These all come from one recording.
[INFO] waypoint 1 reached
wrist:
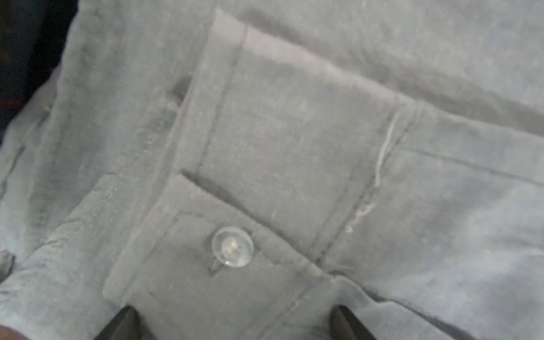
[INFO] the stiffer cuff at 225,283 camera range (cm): 8.9
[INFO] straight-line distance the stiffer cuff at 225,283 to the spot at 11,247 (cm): 7.4
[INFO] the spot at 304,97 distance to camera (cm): 8.7
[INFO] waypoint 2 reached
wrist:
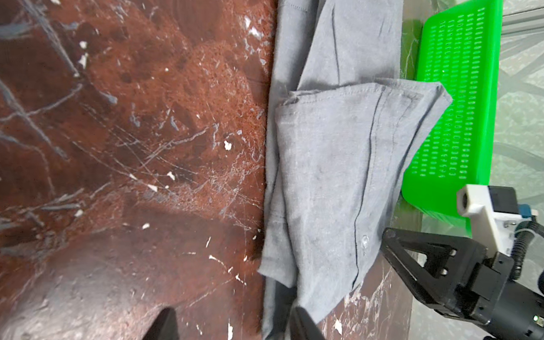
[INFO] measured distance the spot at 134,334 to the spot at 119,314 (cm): 1.5
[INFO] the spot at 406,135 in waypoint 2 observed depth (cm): 33.0
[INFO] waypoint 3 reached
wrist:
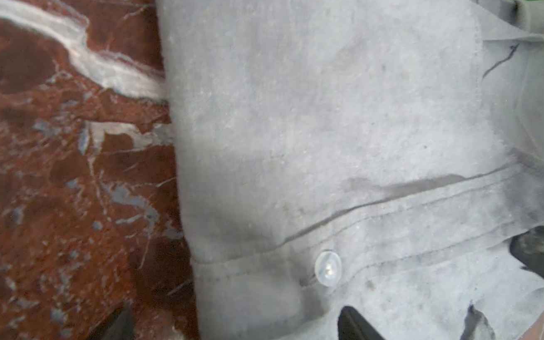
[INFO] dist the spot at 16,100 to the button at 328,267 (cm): 11.4
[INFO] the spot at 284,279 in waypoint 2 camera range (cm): 19.8
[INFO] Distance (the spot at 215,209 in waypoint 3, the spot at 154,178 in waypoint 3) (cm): 2.5
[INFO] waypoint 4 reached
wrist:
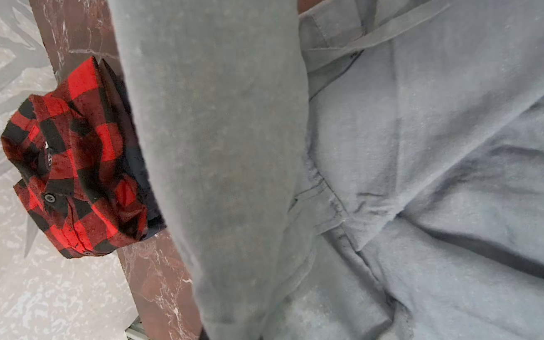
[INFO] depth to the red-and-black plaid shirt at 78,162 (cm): 27.4
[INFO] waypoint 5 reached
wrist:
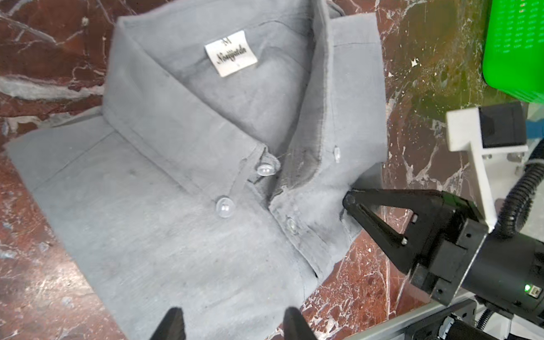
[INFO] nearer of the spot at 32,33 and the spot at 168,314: spot at 168,314
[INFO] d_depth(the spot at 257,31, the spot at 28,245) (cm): 6.4
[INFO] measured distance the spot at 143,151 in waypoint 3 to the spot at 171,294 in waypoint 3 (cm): 5.1
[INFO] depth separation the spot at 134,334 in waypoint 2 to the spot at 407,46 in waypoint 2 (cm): 34.0
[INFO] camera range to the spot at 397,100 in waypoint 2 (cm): 28.1
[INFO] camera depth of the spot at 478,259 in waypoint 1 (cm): 9.8
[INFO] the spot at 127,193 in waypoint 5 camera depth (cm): 17.4
